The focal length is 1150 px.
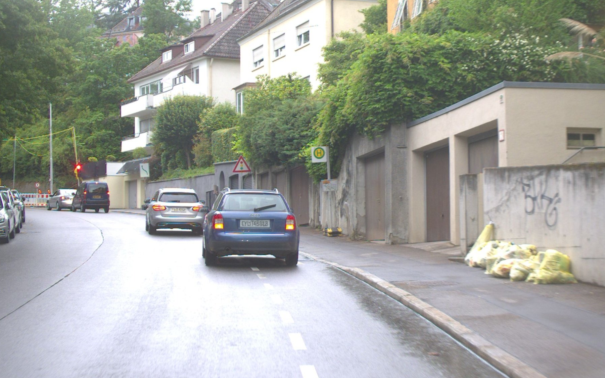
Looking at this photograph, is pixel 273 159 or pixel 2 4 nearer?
pixel 2 4

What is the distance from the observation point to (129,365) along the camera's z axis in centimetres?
941

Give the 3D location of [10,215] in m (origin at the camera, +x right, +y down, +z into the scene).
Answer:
(-8.07, 0.73, 31.80)

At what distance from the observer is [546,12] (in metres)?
29.2

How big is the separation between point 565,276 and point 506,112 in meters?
7.12

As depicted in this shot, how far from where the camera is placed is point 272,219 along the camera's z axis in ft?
66.5

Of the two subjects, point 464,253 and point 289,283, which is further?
point 464,253

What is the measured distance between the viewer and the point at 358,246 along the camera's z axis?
27224 millimetres

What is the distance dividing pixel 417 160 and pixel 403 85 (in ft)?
6.06

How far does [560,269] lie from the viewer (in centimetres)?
1502

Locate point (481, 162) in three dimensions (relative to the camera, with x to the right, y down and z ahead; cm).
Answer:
(374, -54, 2409)

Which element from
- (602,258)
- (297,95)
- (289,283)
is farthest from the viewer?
(297,95)

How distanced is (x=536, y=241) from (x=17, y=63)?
74.8 feet

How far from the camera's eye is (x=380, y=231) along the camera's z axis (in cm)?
3132

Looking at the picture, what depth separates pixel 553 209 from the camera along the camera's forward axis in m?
16.4

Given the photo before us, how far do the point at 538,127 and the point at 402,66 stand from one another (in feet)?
22.6

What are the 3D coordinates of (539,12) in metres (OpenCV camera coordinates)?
(5.74, -4.24, 27.86)

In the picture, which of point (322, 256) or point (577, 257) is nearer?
point (577, 257)

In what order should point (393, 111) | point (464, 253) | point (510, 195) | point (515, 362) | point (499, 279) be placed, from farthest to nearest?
point (393, 111) → point (464, 253) → point (510, 195) → point (499, 279) → point (515, 362)

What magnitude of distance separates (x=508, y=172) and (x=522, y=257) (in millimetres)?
2557

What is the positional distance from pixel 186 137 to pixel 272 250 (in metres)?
49.4

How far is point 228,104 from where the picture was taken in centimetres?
6607

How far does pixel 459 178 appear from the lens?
82.9ft
